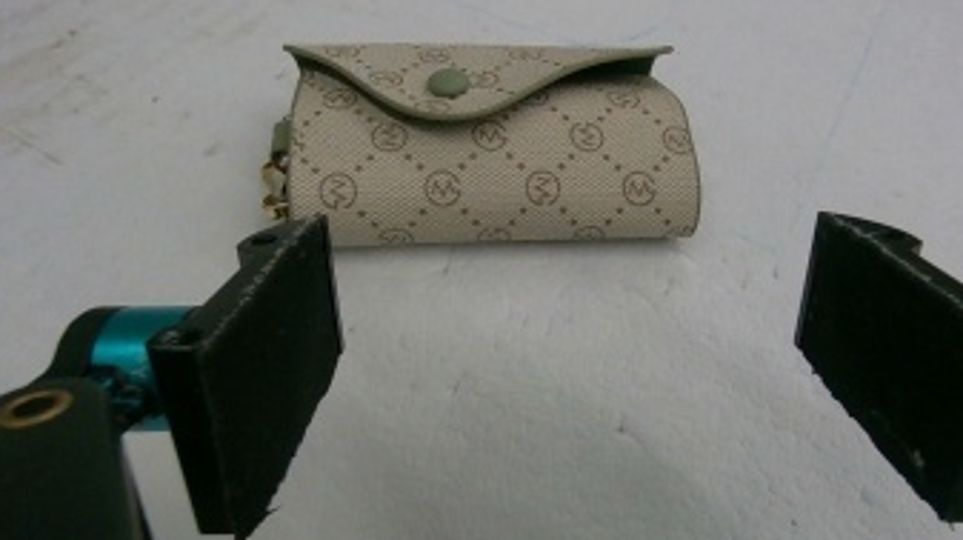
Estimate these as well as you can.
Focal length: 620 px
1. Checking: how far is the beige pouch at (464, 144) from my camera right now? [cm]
14.9 centimetres.
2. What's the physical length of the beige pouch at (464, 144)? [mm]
97 millimetres.
